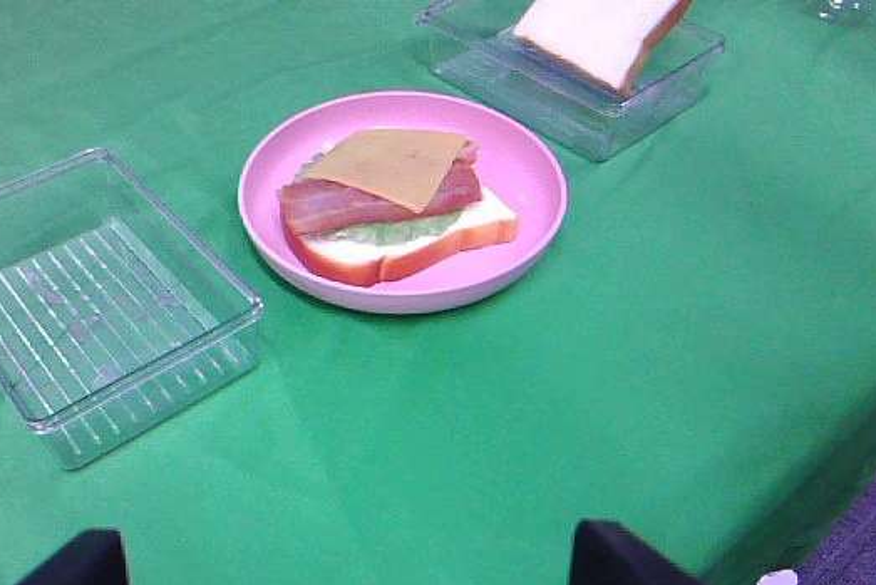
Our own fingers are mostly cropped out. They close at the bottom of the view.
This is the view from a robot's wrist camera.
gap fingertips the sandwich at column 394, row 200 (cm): 42
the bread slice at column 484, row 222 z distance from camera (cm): 52
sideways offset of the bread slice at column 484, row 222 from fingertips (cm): right by 9
